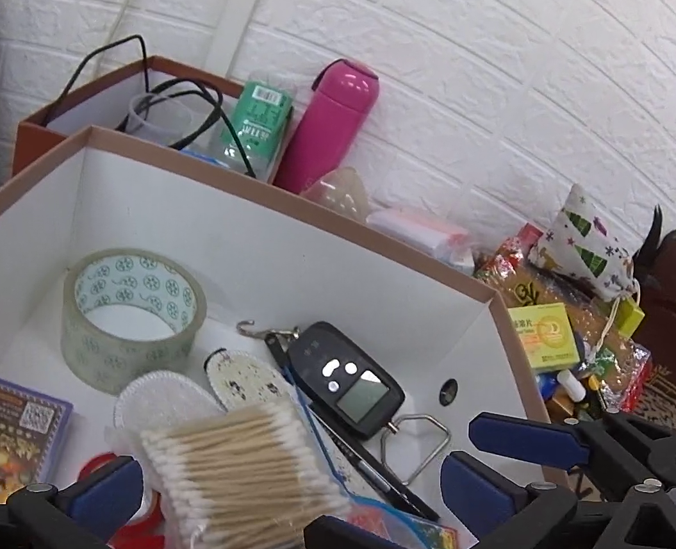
Pixel (580,292) or pixel (9,389): which one is farther away from the camera?
Answer: pixel (580,292)
If I'm looking through this camera, how far away is pixel (459,244)? I need it in millimetres.
Answer: 521
What's the camera's distance to pixel (645,180)? I need it in millimetres.
Answer: 572
Tell me whether pixel (6,72) is closer to the camera than pixel (161,175).
Answer: No.
How distant is pixel (6,72) from pixel (161,175)? I need it in millimetres.
Answer: 460
distance camera pixel (309,16)
I need it in millimetres.
Answer: 496
